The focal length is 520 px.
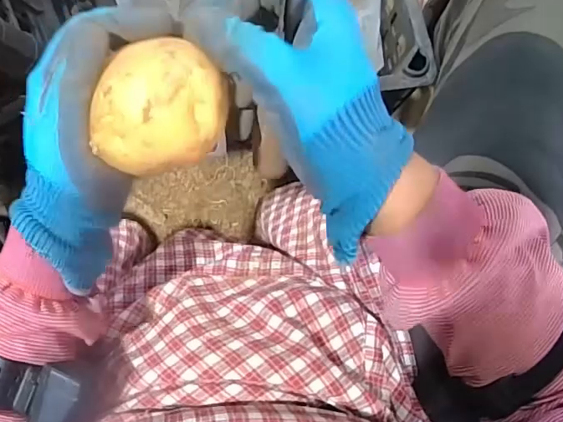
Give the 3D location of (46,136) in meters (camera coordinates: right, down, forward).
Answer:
(-0.124, -0.040, 0.252)

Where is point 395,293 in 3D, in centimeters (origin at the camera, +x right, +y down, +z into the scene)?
(7.1, 4.8, 30.4)

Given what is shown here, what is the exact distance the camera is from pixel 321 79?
0.240 meters

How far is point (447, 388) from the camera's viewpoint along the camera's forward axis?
32.7 cm

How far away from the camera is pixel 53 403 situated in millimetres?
279

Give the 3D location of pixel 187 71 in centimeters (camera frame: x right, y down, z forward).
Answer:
(-4.3, -6.6, 23.5)

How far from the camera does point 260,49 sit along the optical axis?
0.236 metres

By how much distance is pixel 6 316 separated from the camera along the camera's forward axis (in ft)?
0.910

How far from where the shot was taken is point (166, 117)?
23.3cm

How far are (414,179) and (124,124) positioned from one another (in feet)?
0.506

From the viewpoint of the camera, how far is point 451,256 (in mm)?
264

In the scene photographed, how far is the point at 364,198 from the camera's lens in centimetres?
25.5

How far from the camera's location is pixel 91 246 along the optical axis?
0.305m
